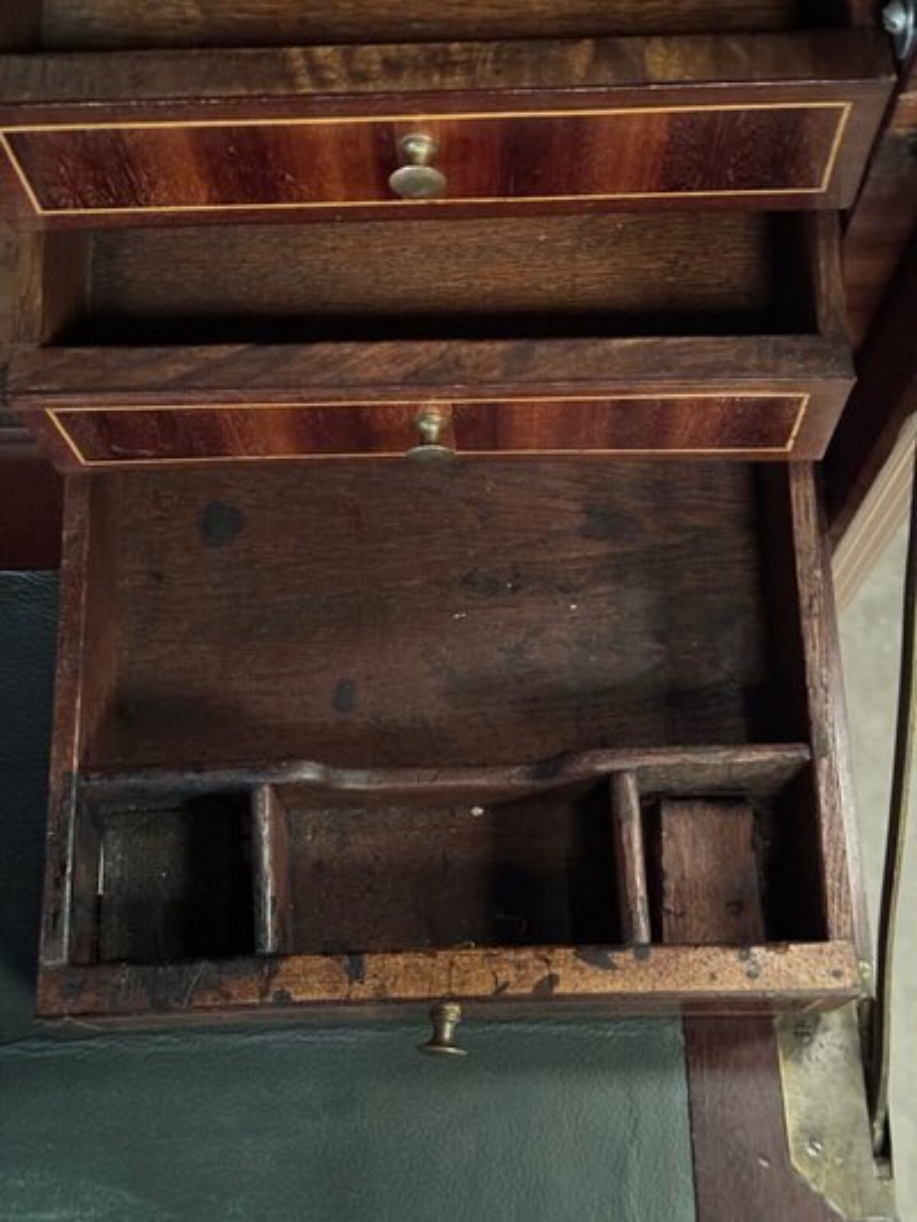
Judging from the image, the drawer front at (448, 427) is about 22.5cm long.
